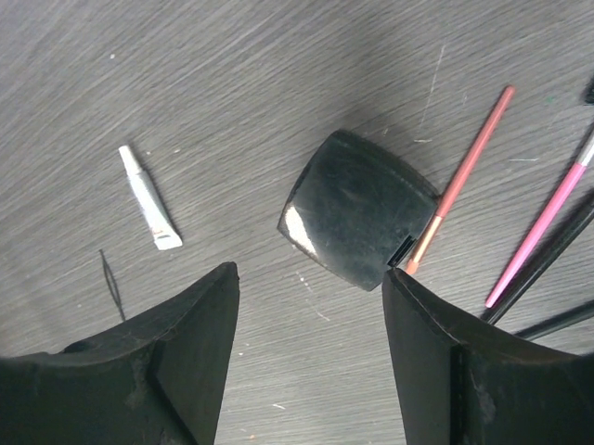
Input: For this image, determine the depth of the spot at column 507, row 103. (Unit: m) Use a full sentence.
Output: From the look of it, the spot at column 507, row 103 is 0.172 m from the camera.
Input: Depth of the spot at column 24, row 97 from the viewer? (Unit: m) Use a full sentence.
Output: The spot at column 24, row 97 appears at a camera distance of 0.274 m.
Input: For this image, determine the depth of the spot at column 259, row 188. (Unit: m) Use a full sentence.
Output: The distance between the camera and the spot at column 259, row 188 comes out to 0.236 m.
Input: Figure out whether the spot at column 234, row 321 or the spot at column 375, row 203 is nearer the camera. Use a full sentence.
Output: For the spot at column 375, row 203 versus the spot at column 234, row 321, closer to the camera is the spot at column 234, row 321.
